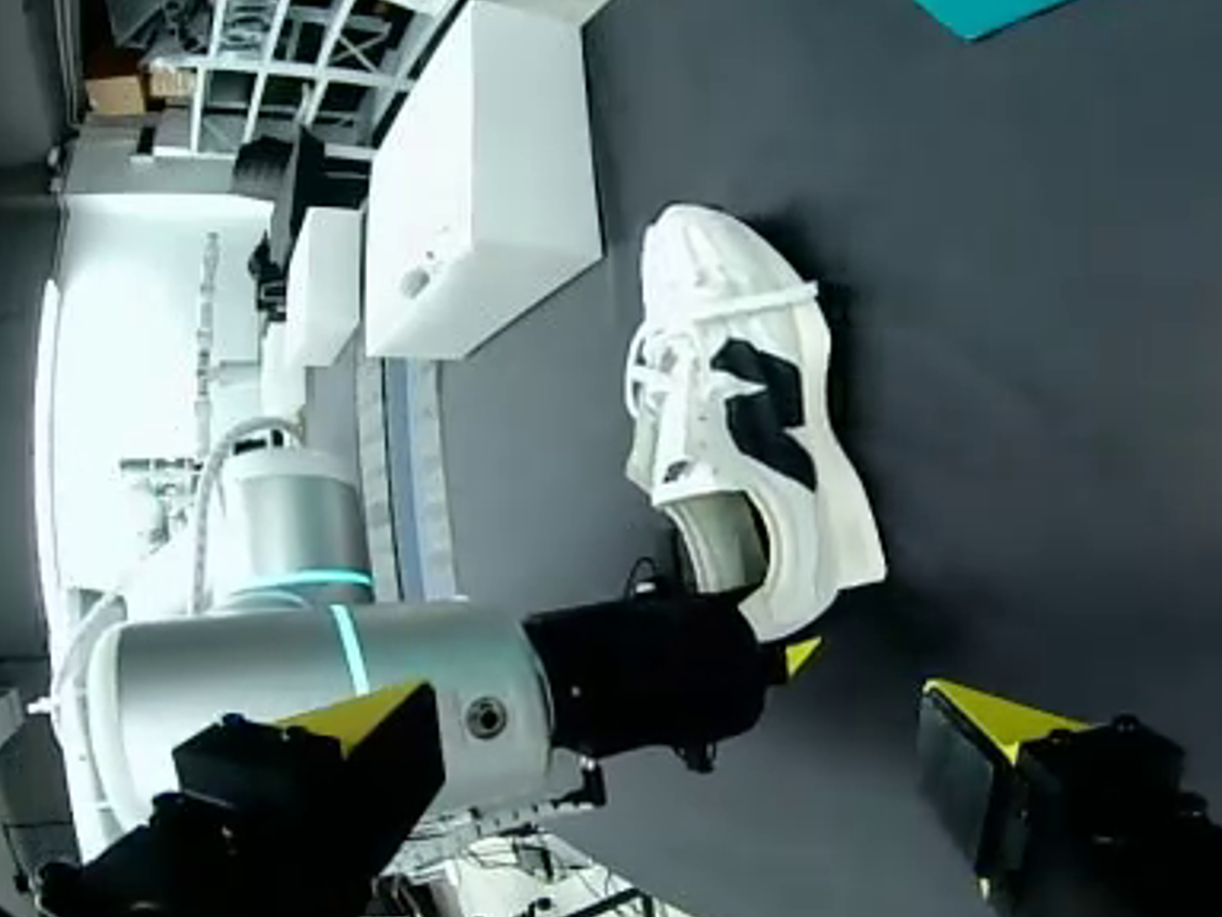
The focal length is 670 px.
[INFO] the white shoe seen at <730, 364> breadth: 0.12 m
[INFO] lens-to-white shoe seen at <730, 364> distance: 0.39 m
